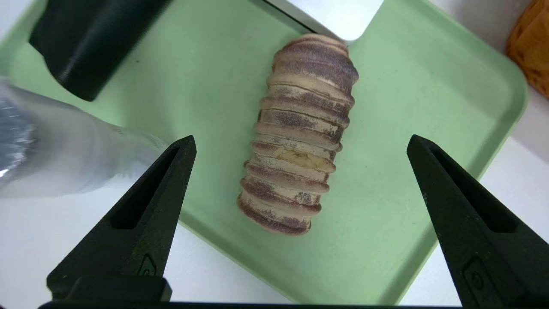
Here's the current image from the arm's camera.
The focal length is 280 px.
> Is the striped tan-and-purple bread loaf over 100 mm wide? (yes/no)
No
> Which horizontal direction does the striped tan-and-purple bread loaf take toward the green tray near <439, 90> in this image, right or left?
Right
